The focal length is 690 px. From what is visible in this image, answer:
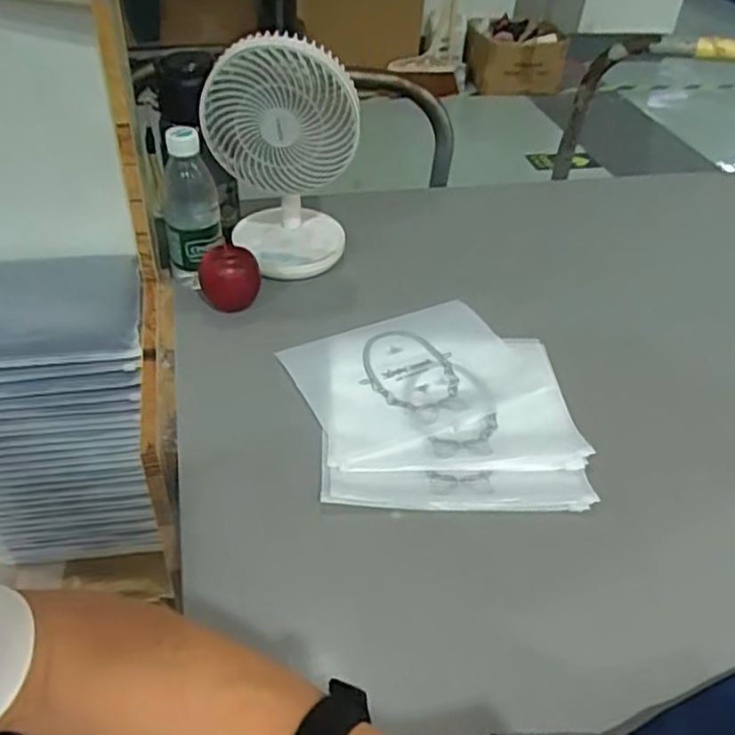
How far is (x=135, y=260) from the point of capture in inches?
30.95

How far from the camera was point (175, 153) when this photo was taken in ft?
2.219

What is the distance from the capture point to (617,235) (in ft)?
3.382

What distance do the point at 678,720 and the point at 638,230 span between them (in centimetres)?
74.6

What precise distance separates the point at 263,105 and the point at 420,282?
1.307ft

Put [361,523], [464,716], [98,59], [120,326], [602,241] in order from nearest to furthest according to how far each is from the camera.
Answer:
[464,716] → [361,523] → [98,59] → [120,326] → [602,241]

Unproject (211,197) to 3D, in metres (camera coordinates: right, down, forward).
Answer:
(-0.167, -0.182, 0.735)

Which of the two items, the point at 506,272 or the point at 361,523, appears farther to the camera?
the point at 506,272

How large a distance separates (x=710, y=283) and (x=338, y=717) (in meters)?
0.994

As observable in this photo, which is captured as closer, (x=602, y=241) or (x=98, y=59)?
(x=98, y=59)

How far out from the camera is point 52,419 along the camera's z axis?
2.415 ft

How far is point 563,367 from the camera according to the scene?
1.155m

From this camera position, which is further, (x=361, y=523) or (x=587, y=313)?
(x=587, y=313)

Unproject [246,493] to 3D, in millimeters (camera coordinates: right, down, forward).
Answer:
(-102, 105, 574)

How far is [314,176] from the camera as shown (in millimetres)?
733

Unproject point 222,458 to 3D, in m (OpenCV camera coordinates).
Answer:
(-0.130, 0.081, 0.613)

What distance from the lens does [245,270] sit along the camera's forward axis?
2.363 ft

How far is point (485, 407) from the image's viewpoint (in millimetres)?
660

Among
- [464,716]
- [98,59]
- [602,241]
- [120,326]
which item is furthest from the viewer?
[602,241]

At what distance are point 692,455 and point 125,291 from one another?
1035 millimetres

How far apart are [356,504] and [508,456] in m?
0.148

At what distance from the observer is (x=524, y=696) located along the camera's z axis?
0.463 metres

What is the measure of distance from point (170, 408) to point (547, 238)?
63.3 centimetres
